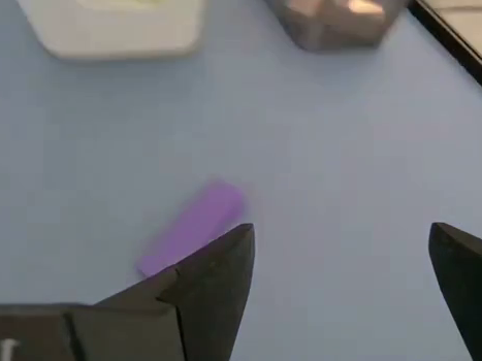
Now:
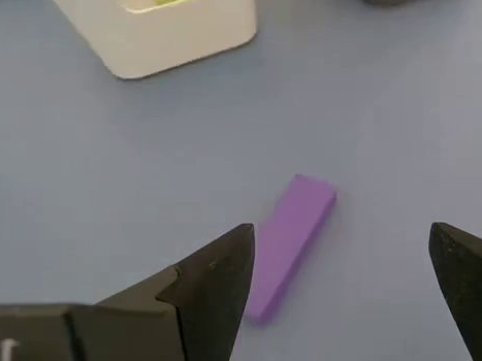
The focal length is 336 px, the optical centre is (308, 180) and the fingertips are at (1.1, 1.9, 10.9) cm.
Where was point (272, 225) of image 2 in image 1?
[183, 221]
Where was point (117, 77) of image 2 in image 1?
[52, 57]
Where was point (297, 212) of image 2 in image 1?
[209, 210]
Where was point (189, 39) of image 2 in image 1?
[133, 38]
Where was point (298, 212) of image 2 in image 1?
[210, 210]
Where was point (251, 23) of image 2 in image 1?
[192, 34]
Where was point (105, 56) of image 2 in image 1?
[45, 35]
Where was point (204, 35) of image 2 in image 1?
[148, 37]
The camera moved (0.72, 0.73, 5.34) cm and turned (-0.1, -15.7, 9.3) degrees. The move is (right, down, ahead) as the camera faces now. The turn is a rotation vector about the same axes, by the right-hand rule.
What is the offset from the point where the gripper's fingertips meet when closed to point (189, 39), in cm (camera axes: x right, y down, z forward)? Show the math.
Match in image 1: (133, 38)
Lens distortion: small
With the camera's turn undone = (133, 38) rotated by (0.1, 15.7, -9.3) degrees = (219, 72)
Disparity in y = 72 - 39 = 33 px
Pixels from centre = 72 - 180 = -108 px
Depth = (focal length * move down - pixels from centre * move ahead) / disparity = (336 * 0.73 - (-108) * 5.34) / 33 = (245.28 - (-576.72)) / 33 = 822 / 33 = 24.9 cm
Right of the camera = (x - centre x) * depth / focal length = (189 - 308) * 24.9 / 336 = -8.8 cm
Down from the camera = (y - centre y) * depth / focal length = (39 - 180) * 24.9 / 336 = -10.4 cm
Offset = (right, down, depth) - fingertips = (-8.8, -10.4, 24.9) - (1.1, 1.9, 10.9) = (-9.9, -12.3, 14.0) cm
Is that point where the fingertips would close? no
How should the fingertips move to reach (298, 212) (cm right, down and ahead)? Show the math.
Match in image 1: (210, 210)
Lens distortion: small, but the point shifts too little to triangulate reliably
Estimated depth: about 17.3 cm
Right of the camera = (x - centre x) * depth / focal length = (298 - 308) * 17.3 / 336 = -0.5 cm
Down from the camera = (y - centre y) * depth / focal length = (212 - 180) * 17.3 / 336 = 1.6 cm
Offset = (right, down, depth) - fingertips = (-0.5, 1.6, 17.3) - (1.1, 1.9, 10.9) = (-1.6, -0.3, 6.4) cm
Is that point where the fingertips would close? no
